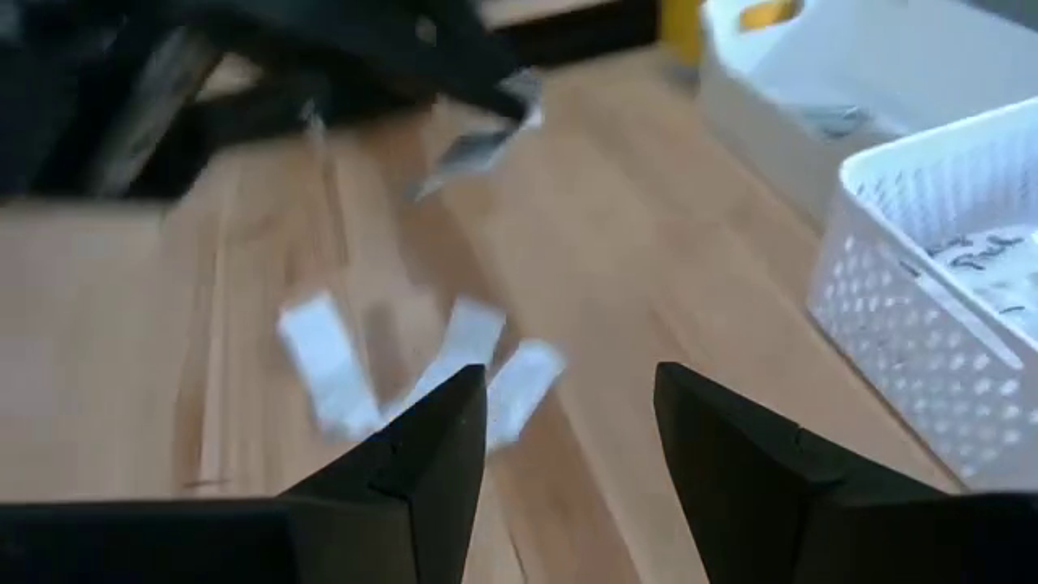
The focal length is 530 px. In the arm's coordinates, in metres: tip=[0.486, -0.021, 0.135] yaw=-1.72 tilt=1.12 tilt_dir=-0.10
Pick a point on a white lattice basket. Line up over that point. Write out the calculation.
White lattice basket: at (943, 185)
Spot straight below the gripper: (596, 575)
Gap right in the picture ≈ 0.188 m
Gap up in the picture ≈ 0.157 m
Picture right, in the arm's axes = (cos(yaw), sin(yaw)) = (cos(-1.72), sin(-1.72)) = (-0.149, -0.989)
Picture up, in the arm's axes = (-sin(yaw), cos(yaw)) = (0.989, -0.149)
Move = gap right × picture right + gap up × picture up = 0.188 × (-0.149, -0.989) + 0.157 × (0.989, -0.149) = (0.127, -0.209) m
New position = tip + move = (0.486, -0.021) + (0.127, -0.209) = (0.613, -0.230) m
Length of the move = √(0.127² + (-0.209)²) = 0.245 m
Lined up already (within 0.02 m)? 0.245 ≥ 0.02, so no
